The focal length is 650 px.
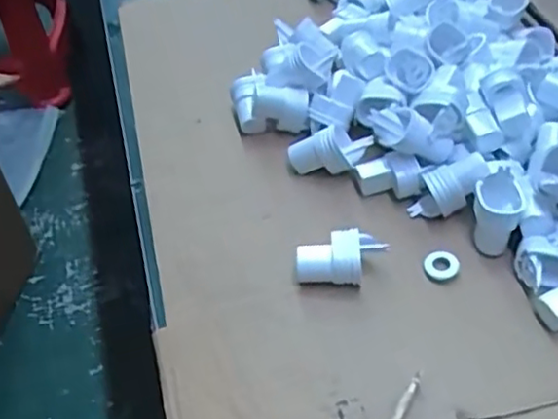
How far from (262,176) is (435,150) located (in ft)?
0.46

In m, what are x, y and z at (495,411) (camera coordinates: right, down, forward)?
(0.127, 0.119, 0.386)

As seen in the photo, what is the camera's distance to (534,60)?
529mm

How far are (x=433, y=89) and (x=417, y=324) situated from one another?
17.6 centimetres

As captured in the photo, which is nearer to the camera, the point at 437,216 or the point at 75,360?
the point at 437,216

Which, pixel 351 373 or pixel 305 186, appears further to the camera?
pixel 305 186

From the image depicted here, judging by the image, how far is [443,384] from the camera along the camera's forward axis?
39.4cm

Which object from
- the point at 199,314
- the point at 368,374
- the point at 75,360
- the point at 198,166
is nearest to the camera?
the point at 368,374

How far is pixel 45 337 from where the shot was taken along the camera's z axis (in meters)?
1.27

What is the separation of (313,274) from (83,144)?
4.197 ft

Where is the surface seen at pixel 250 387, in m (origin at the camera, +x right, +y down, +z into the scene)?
(-0.018, 0.111, 0.406)

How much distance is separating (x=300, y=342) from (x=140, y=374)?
814 millimetres

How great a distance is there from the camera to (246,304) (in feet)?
1.46

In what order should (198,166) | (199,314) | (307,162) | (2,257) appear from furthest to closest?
(2,257) → (198,166) → (307,162) → (199,314)

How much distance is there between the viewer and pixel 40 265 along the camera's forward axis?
4.560ft

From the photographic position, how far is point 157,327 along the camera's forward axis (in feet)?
1.42

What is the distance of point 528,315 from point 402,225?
0.348ft

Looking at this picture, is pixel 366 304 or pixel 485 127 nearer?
pixel 366 304

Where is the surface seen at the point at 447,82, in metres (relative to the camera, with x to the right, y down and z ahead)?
(0.123, -0.092, 0.477)

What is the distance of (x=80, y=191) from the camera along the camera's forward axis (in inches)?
61.36

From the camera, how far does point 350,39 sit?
548 millimetres

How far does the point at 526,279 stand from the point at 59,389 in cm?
97.0

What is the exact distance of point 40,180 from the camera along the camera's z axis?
1.66 metres
